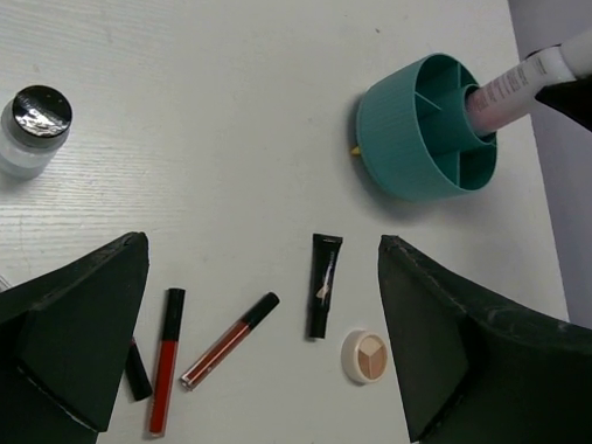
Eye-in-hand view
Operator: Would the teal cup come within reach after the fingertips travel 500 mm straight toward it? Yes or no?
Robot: Yes.
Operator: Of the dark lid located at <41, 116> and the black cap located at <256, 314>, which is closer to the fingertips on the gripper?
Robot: The dark lid.
